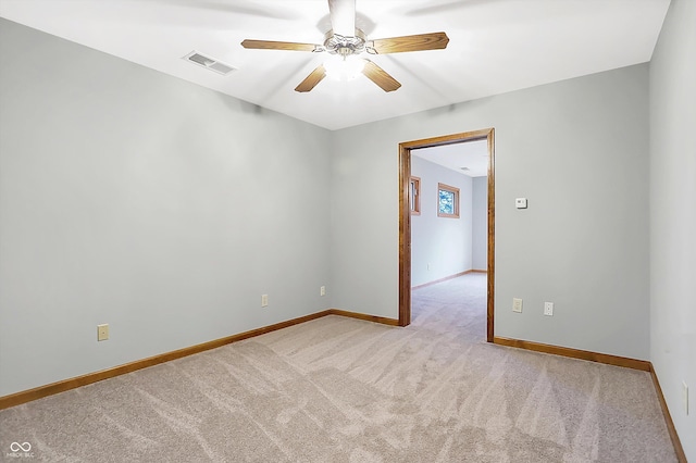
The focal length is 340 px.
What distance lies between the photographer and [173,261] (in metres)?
2.90

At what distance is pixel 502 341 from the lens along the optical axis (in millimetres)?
3238

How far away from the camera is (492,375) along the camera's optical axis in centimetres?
257

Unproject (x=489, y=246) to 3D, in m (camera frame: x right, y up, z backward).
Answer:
(1.40, -0.14, -3.36)

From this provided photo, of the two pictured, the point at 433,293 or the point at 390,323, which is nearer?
the point at 390,323

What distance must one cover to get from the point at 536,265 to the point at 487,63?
1796 millimetres

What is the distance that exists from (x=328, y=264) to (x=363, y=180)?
1178 mm

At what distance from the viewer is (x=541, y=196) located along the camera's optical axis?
308cm

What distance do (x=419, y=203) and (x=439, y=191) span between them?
4.05 feet

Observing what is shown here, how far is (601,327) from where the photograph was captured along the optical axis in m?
2.80

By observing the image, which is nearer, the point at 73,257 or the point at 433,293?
the point at 73,257

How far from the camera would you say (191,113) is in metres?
3.01

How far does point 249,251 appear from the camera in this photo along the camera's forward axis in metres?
3.50

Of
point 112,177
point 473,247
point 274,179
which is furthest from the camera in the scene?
point 473,247

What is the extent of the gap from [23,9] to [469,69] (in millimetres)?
2964

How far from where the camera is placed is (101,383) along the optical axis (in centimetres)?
242

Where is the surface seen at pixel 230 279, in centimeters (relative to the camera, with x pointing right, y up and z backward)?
(-115, -47, -332)

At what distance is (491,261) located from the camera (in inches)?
132

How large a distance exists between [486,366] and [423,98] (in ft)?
8.32

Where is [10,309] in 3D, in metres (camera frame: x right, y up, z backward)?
(-2.08, -0.48, -2.10)

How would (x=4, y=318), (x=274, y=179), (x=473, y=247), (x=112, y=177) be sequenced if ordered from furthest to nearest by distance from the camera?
(x=473, y=247) > (x=274, y=179) > (x=112, y=177) > (x=4, y=318)

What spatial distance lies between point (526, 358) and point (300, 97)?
10.3ft

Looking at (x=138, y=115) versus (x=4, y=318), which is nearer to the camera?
(x=4, y=318)
